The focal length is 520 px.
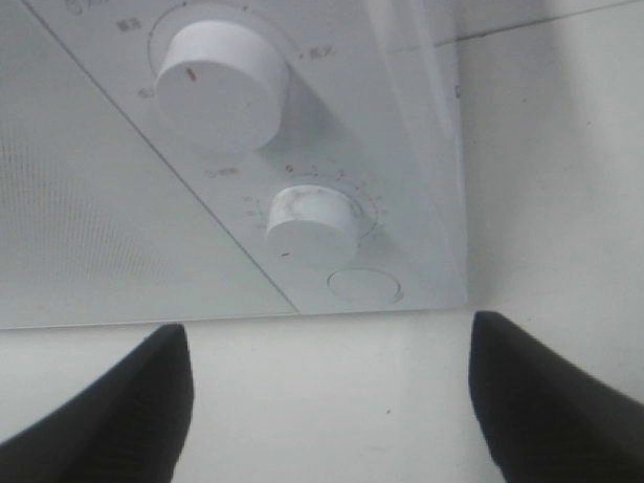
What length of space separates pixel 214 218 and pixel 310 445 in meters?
0.13

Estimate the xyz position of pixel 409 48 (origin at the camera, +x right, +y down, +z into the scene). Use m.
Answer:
(0.029, -0.063, 0.169)

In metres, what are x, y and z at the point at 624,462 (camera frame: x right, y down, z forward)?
(0.039, 0.029, 0.070)

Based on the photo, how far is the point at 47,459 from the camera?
0.211ft

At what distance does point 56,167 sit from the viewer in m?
0.20

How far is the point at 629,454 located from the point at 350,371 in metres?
0.21

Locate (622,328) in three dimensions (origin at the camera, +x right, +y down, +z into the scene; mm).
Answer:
(141, 41, 251)

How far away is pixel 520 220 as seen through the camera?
30.0 centimetres

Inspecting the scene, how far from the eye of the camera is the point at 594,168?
307 mm

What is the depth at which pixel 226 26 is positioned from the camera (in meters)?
0.14

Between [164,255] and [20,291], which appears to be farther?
[20,291]

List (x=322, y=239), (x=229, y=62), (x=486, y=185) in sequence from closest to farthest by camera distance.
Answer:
(x=229, y=62) → (x=322, y=239) → (x=486, y=185)

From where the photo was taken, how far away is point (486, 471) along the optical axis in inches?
4.20

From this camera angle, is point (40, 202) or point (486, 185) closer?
point (40, 202)

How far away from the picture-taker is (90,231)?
0.789ft

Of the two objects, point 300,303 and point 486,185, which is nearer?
point 300,303

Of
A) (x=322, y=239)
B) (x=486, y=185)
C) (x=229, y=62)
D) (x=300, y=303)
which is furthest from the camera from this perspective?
(x=486, y=185)

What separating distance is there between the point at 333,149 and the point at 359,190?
0.02 meters

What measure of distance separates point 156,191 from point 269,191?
4.6cm

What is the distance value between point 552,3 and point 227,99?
359 millimetres

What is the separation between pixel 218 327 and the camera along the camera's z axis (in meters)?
0.32

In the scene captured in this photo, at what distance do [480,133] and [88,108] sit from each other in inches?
9.95

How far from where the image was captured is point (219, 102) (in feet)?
0.46
